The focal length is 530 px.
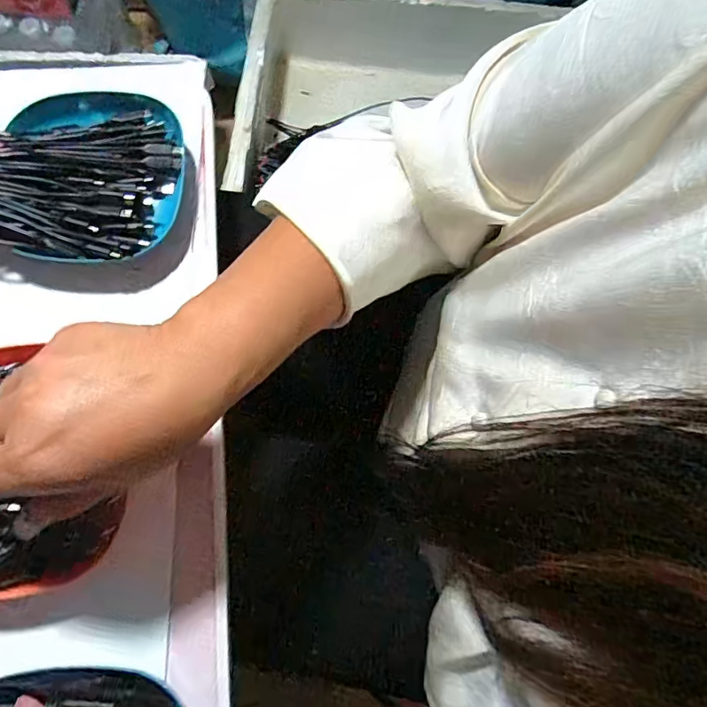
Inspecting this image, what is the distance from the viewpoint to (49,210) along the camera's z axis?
32.2 centimetres

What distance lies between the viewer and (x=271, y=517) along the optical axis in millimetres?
488

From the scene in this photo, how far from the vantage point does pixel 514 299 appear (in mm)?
296

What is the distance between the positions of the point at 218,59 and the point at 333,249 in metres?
0.645

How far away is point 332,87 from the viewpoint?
0.859m

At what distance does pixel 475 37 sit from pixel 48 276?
2.499 ft

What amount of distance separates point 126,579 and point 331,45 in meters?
0.799

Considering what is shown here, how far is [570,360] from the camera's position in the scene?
277 mm

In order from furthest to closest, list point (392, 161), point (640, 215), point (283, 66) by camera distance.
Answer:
1. point (283, 66)
2. point (392, 161)
3. point (640, 215)

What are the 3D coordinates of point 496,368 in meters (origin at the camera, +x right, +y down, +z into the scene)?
(0.075, 0.004, 0.311)

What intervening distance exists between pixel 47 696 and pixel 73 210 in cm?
27.6

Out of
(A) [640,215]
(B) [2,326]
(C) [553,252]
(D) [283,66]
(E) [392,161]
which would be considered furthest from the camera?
(D) [283,66]

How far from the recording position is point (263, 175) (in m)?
0.697

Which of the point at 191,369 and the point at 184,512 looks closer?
the point at 191,369

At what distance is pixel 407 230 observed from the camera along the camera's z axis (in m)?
0.310

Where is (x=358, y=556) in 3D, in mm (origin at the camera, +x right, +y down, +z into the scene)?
(-2, 165, 492)

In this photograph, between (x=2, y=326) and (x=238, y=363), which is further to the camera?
(x=2, y=326)

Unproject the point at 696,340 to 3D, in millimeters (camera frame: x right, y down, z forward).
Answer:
(129, -9, 228)

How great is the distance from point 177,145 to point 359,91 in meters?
0.611

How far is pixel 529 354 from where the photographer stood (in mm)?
294

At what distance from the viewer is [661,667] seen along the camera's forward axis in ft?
0.817

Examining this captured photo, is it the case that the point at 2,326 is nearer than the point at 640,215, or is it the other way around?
the point at 640,215

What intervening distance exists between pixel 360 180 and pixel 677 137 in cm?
16.5
